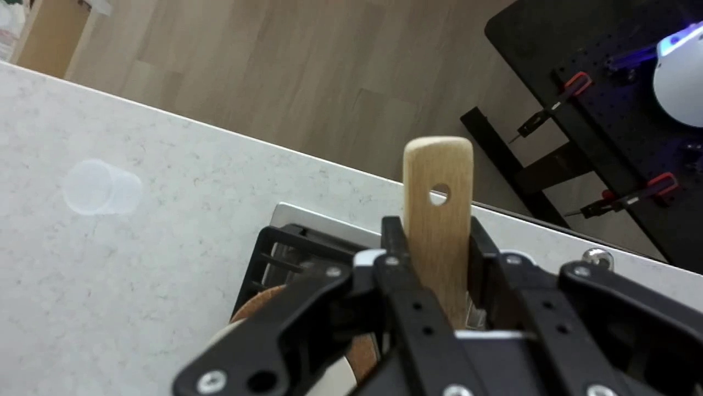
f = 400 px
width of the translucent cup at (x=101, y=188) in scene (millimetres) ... 76
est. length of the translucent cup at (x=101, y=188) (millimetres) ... 116
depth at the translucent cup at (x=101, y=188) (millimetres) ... 560
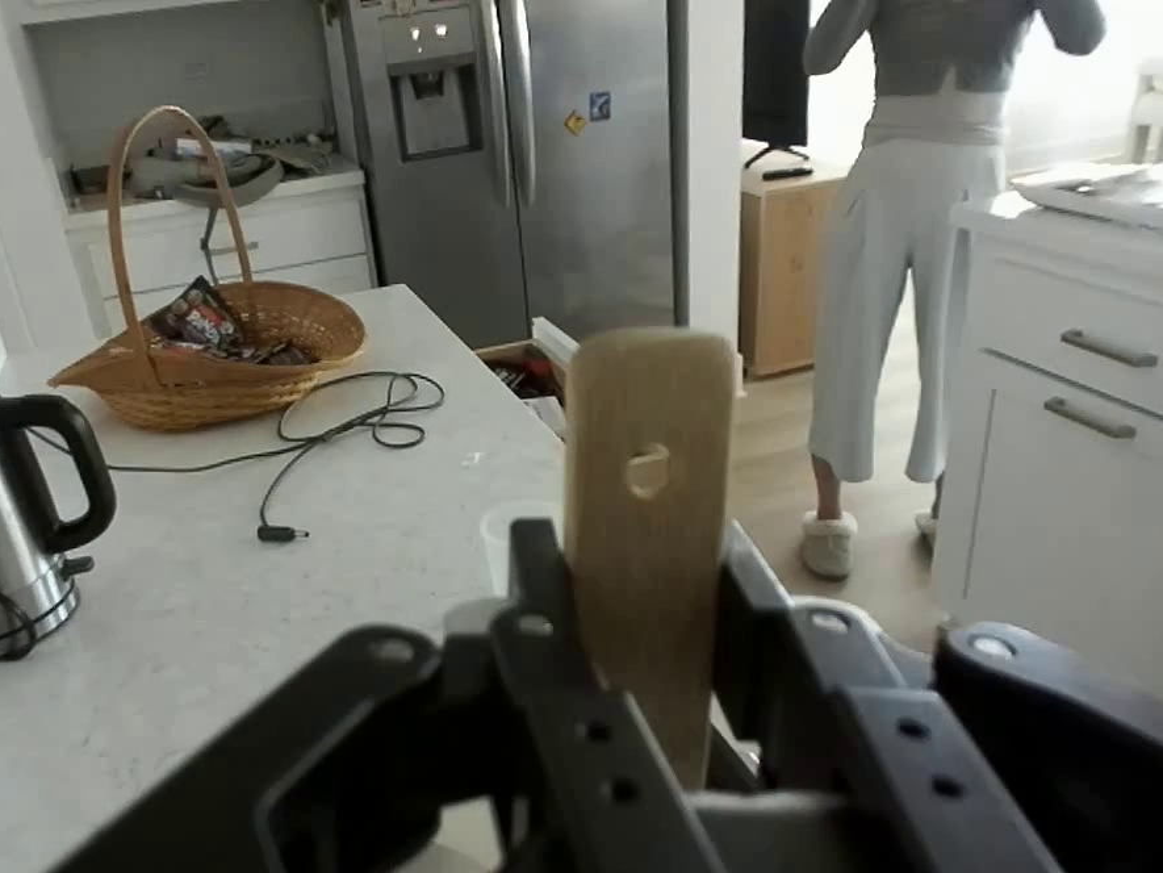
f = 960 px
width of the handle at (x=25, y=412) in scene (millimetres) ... 70
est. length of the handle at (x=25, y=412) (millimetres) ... 123
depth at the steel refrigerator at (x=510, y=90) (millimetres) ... 2581
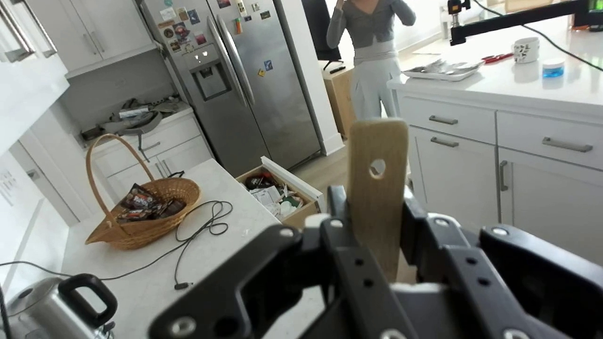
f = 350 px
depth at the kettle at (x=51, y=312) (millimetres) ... 666
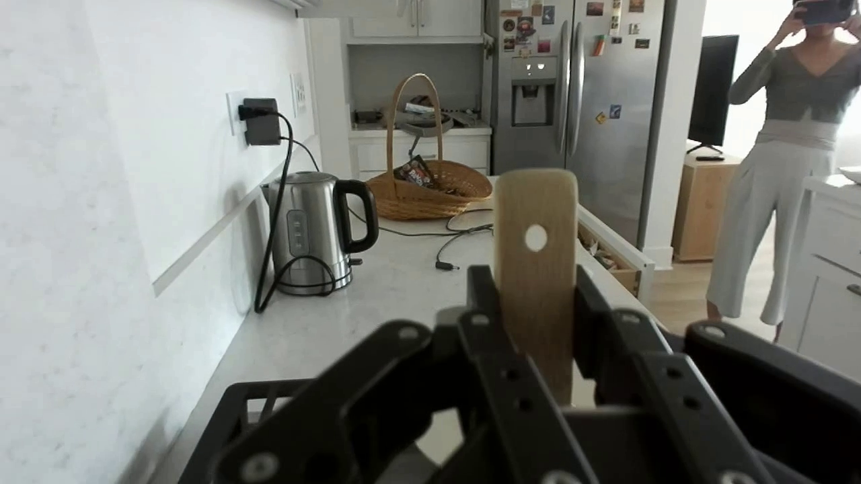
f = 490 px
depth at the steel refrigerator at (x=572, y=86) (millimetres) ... 2654
